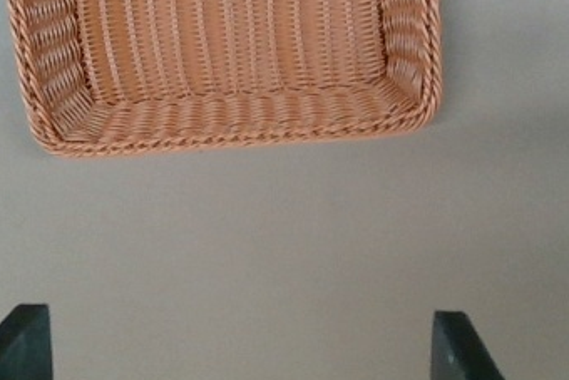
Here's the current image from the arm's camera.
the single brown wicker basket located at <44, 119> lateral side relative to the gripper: Left.
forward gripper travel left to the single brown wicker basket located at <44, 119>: 37.9 cm.
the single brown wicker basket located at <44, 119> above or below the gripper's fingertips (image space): Above.
